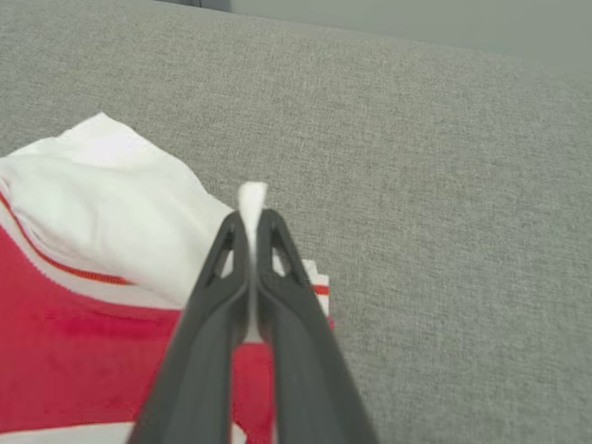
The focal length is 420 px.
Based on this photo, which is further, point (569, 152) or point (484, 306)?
point (569, 152)

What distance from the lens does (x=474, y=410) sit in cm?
17.3

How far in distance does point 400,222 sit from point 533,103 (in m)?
0.12

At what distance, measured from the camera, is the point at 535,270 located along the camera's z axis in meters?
0.20

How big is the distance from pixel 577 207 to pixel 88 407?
9.16 inches

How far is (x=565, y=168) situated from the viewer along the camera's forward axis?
0.757 ft

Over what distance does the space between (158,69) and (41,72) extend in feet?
0.21

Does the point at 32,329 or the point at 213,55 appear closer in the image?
the point at 32,329

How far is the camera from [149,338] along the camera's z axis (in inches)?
6.09

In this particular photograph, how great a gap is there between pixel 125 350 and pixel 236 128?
11.6 cm

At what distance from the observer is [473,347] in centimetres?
18.2

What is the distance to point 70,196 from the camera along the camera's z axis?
13.3 cm

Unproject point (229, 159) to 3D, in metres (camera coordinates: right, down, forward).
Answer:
(-0.032, -0.030, 0.201)

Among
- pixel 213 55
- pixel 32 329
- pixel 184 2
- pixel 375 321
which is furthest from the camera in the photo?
pixel 184 2

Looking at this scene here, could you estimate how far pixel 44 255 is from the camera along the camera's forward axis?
0.15m

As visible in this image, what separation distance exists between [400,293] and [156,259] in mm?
106

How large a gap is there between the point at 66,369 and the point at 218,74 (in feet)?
0.54

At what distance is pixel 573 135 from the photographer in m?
0.24

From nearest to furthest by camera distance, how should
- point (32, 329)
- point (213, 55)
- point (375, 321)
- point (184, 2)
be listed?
point (32, 329), point (375, 321), point (213, 55), point (184, 2)

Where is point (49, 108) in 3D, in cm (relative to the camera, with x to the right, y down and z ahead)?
(-12.7, -5.8, 19.8)

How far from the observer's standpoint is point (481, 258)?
0.657 ft

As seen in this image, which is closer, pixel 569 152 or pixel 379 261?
pixel 379 261

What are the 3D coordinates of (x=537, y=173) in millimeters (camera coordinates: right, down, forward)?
(119, -25, 227)
